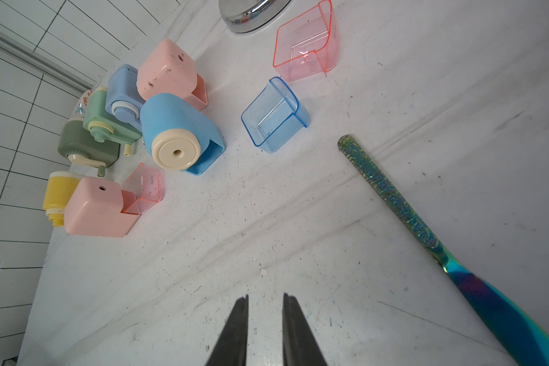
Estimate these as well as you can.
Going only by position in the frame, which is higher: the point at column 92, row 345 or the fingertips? the fingertips
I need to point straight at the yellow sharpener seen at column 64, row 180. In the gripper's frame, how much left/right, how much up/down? left 341 millimetres; down 60 millimetres
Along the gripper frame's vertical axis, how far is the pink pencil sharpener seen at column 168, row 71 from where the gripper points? up 92 millimetres
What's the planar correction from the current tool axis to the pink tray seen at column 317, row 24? right 58 millimetres; up 138 millimetres
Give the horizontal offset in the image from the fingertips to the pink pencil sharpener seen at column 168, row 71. left 120 millimetres
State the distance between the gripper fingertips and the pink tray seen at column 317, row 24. about 281 millimetres
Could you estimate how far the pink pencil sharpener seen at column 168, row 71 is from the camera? about 257 millimetres
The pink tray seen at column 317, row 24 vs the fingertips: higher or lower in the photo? higher
